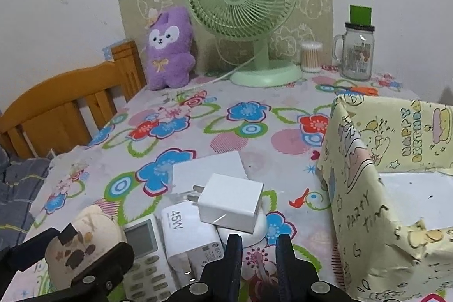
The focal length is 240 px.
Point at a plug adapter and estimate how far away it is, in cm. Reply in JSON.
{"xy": [230, 201], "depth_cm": 18.5}
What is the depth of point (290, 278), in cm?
8.6
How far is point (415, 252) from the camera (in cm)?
8.5
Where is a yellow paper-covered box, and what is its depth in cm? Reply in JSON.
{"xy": [435, 187], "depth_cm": 22.7}
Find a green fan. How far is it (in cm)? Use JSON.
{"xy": [244, 8], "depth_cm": 35.0}
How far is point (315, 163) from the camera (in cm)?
28.8
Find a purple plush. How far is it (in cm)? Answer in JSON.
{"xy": [169, 45], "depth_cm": 49.3}
